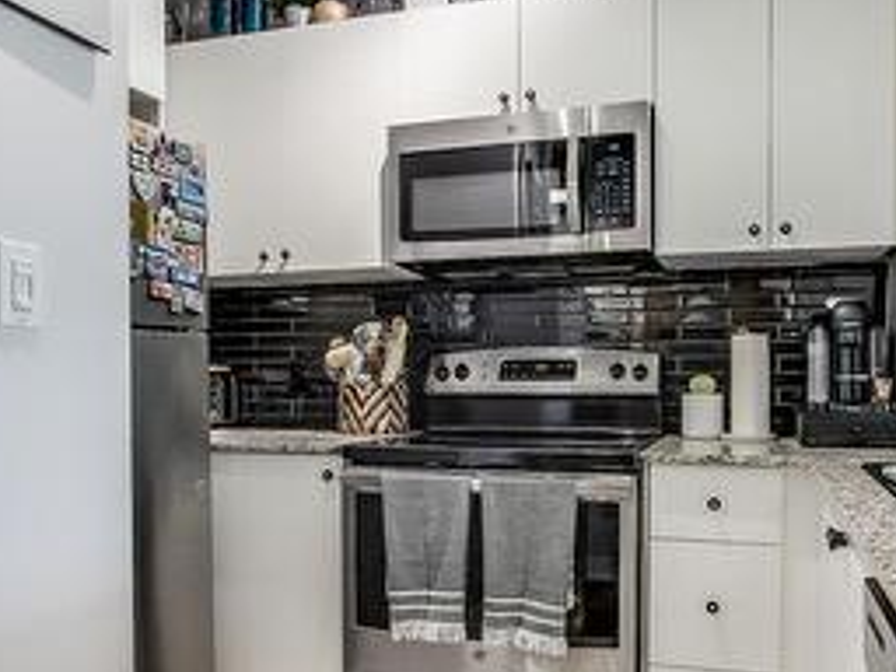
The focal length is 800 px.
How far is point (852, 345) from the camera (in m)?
2.115
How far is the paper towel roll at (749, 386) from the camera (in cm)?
223.8
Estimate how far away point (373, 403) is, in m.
2.533
